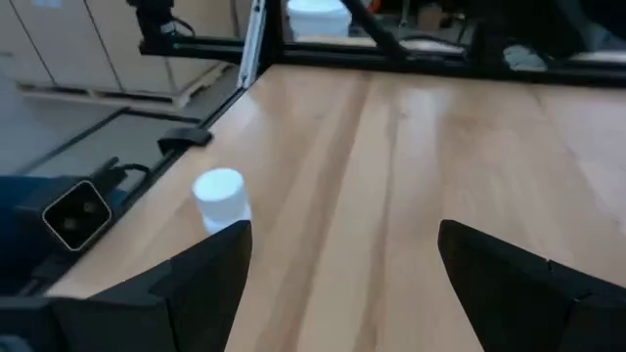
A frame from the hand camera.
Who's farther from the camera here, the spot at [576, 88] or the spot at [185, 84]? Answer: The spot at [185, 84]
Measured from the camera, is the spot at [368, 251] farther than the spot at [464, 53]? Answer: Nope
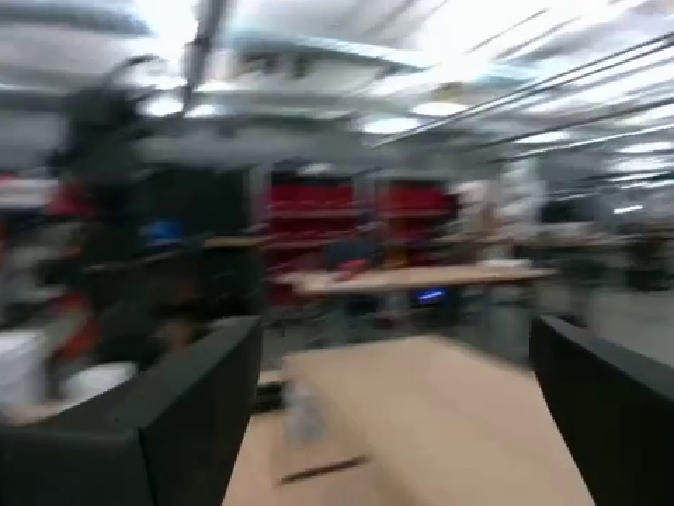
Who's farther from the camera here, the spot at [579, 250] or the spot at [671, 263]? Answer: The spot at [671, 263]
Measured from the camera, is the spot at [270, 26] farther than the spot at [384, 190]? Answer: Nope
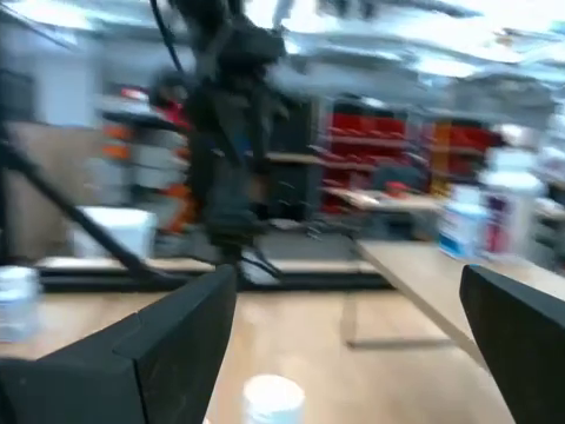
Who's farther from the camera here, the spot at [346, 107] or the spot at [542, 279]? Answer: The spot at [346, 107]
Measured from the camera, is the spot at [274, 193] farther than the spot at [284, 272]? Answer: Yep
